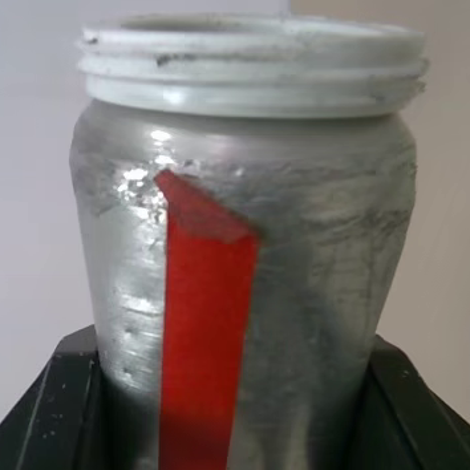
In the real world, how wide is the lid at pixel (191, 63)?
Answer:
10 mm
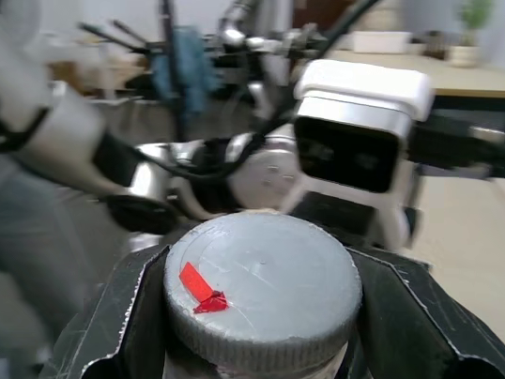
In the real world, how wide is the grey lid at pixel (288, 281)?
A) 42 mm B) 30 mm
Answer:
A
